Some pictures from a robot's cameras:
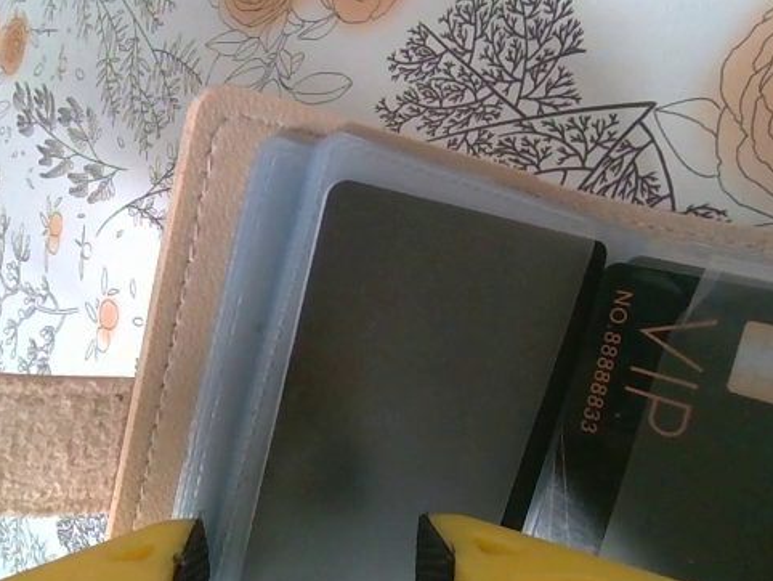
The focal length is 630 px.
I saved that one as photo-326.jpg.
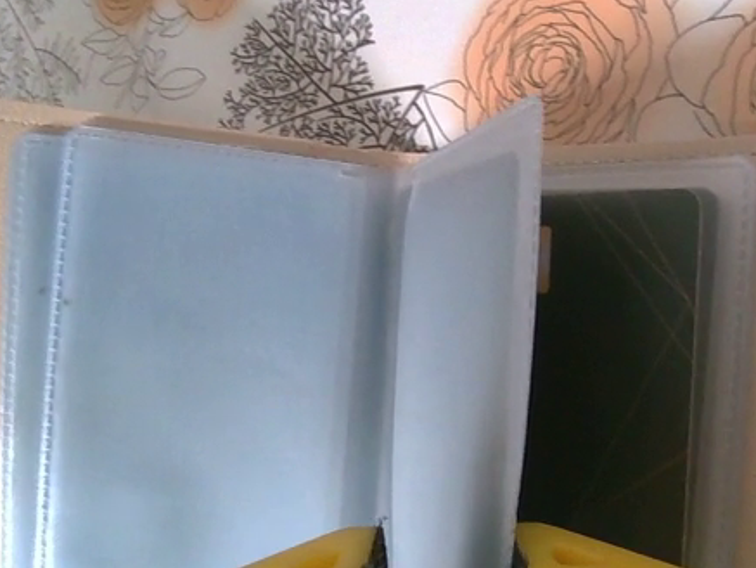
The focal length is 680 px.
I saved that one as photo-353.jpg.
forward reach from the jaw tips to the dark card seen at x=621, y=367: 23 millimetres.
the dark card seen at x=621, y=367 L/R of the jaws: Right.
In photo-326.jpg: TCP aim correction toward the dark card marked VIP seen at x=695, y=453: Right 58 millimetres / up 11 millimetres.
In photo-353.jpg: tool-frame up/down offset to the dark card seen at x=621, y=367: Up 16 millimetres.
